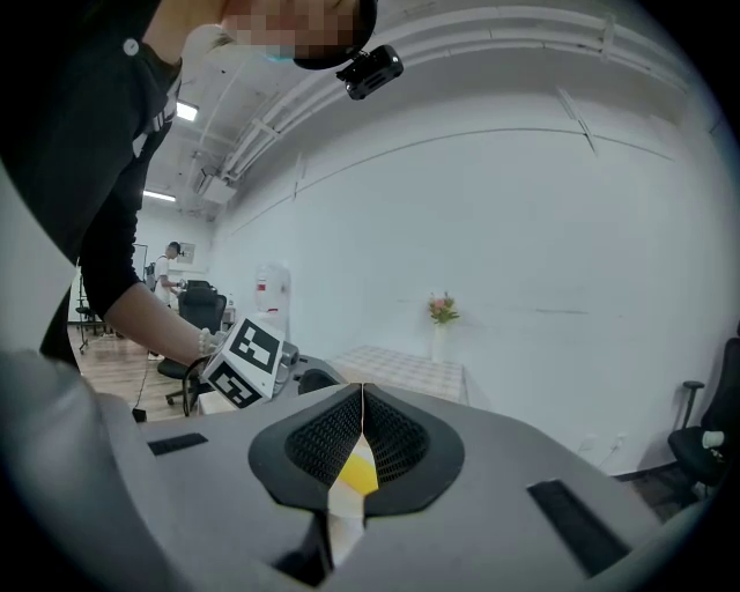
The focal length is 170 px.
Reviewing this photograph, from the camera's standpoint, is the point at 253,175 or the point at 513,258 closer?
the point at 513,258

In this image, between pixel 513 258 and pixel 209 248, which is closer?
pixel 513 258

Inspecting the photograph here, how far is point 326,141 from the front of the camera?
1.352 metres

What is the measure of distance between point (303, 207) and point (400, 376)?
1557 mm

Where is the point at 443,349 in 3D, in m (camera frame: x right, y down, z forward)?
(0.360, 0.266, 0.800)

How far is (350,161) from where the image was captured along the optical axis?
117.4cm

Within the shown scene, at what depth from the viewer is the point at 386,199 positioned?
3.312 feet

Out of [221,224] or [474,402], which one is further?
[221,224]

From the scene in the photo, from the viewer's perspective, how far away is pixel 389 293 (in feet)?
3.282

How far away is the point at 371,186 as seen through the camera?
1.069 meters

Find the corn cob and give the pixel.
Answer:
(355,472)

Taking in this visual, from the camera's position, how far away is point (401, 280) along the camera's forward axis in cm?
96.2

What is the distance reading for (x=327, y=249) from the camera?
1.263 metres

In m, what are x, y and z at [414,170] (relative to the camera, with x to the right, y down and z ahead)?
(0.271, -0.758, 0.912)

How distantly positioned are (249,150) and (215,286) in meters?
2.798

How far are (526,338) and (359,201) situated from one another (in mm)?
1249

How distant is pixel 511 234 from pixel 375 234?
74.5 centimetres

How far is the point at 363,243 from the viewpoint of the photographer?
43.13 inches
